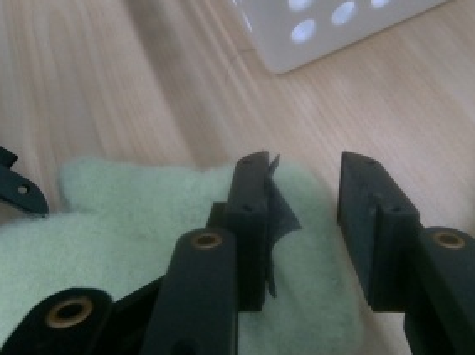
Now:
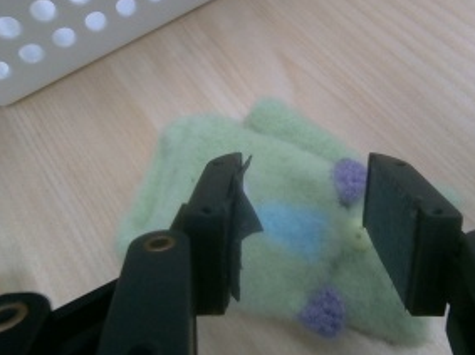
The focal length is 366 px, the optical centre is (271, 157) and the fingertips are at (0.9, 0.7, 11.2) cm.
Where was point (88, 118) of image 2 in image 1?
[381, 101]
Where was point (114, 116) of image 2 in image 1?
[417, 103]
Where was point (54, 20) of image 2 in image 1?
out of view
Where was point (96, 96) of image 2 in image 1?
[388, 74]
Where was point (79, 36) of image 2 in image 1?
out of view
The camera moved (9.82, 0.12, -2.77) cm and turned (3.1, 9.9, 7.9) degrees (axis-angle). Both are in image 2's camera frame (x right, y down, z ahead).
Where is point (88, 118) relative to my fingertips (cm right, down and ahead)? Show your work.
Same point in image 1: (381, 101)
Lens distortion: small
Corrected for the turn = (381, 101) rotated by (-3.1, -9.9, -7.9) degrees = (308, 113)
Parallax in x = 308 - 88 = 220 px
Pixels from centre = 308 - 271 = 37 px
Depth = (focal length * move right - pixels from centre * move ahead) / parallax = (366 * 9.82 - 37 * (-2.77)) / 220 = (3594.12 - (-102.49)) / 220 = 3696.61 / 220 = 16.8 cm
Right of the camera = (x - centre x) * depth / focal length = (88 - 271) * 16.8 / 366 = -8.4 cm
Down from the camera = (y - centre y) * depth / focal length = (118 - 157) * 16.8 / 366 = -1.8 cm
Offset = (right, down, depth) - fingertips = (-8.4, -1.8, 16.8) - (0.9, 0.7, 11.2) = (-9.3, -2.5, 5.6) cm
Would the fingertips close on that exact spot? no
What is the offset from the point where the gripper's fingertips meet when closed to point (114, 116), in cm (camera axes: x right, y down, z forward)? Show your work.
Same point in image 1: (417, 103)
Lens distortion: small
Corrected for the turn = (417, 103) rotated by (-3.1, -9.9, -7.9) degrees = (340, 111)
Parallax in x = 340 - 114 = 226 px
Pixels from centre = 340 - 271 = 69 px
Depth = (focal length * move right - pixels from centre * move ahead) / parallax = (366 * 9.82 - 69 * (-2.77)) / 226 = (3594.12 - (-191.13)) / 226 = 3785.25 / 226 = 16.7 cm
Right of the camera = (x - centre x) * depth / focal length = (114 - 271) * 16.7 / 366 = -7.2 cm
Down from the camera = (y - centre y) * depth / focal length = (116 - 157) * 16.7 / 366 = -1.9 cm
Offset = (right, down, depth) - fingertips = (-7.2, -1.9, 16.7) - (0.9, 0.7, 11.2) = (-8.1, -2.6, 5.5) cm
Would the fingertips close on that exact spot? no
